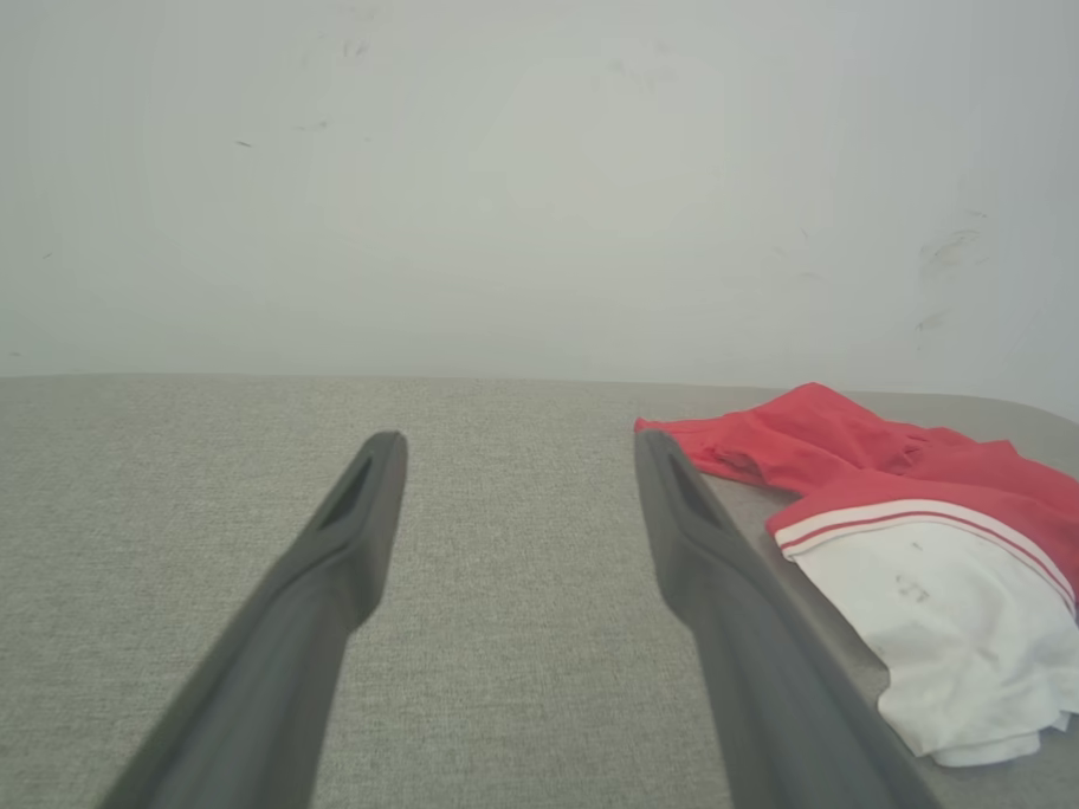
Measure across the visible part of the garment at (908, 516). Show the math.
Physical span ~ 21.7 cm
Opposite edges: (798, 388), (1078, 713)
Span in pixels = sqrt((1078 - 798)**2 + (713 - 388)**2) = 429 px
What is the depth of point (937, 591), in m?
0.242
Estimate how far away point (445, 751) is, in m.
0.207
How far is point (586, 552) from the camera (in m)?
0.299
